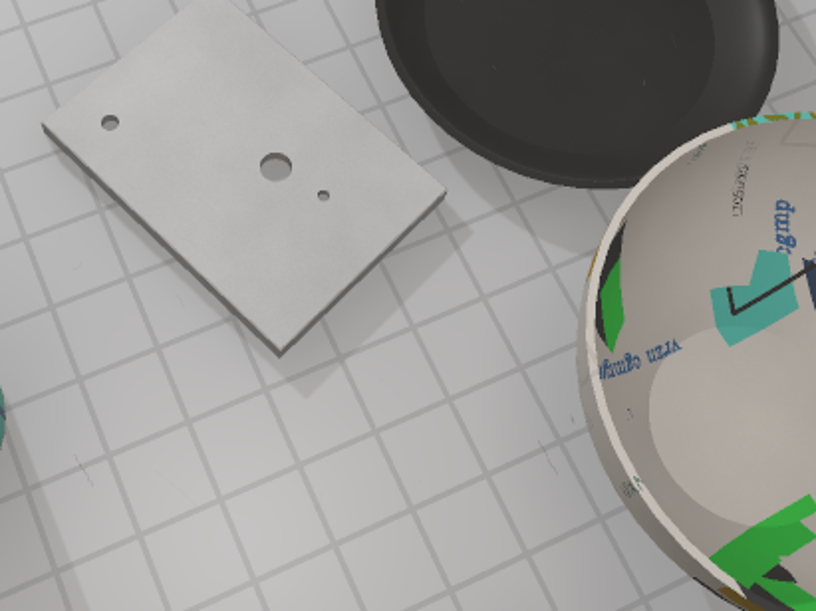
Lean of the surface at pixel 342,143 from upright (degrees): 90
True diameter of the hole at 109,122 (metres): 0.006
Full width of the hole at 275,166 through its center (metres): 0.011
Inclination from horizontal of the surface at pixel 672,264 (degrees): 55
